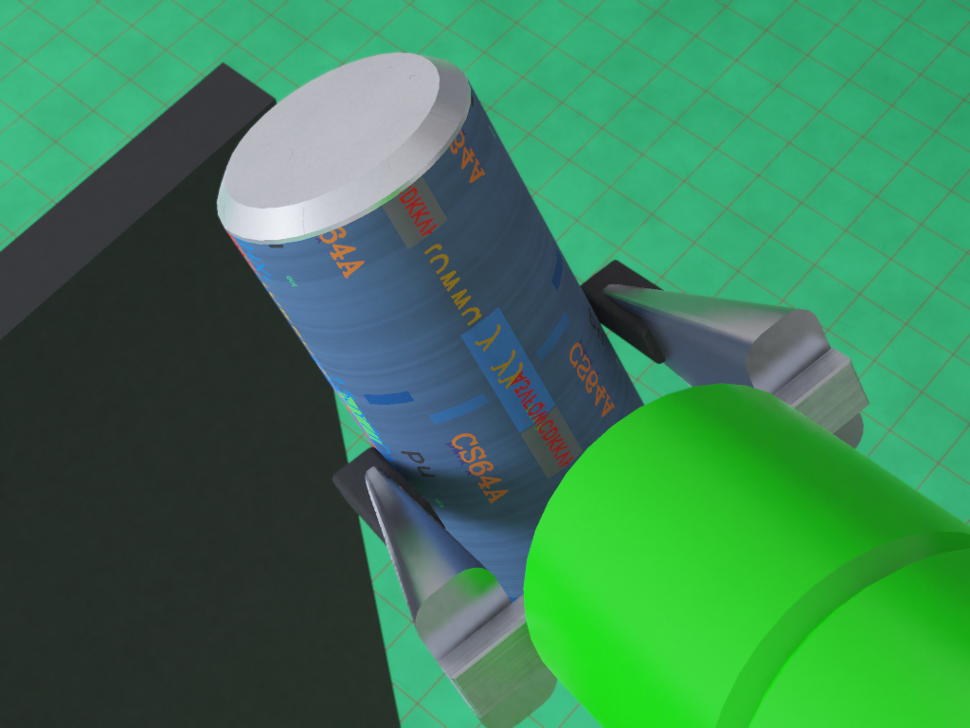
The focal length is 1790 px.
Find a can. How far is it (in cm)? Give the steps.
Pixel: (428, 292)
Edges: (336, 392), (556, 242)
Size in the image = sqrt((556 - 336)**2 + (392 - 242)**2) = 266 px
Physical size ~ 5.2 cm
Depth = focal length * physical size / size in the image = 1790 * 5.2 / 266 = 35.0 cm
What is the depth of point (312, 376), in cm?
59.5
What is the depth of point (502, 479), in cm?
35.1
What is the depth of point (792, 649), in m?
0.25
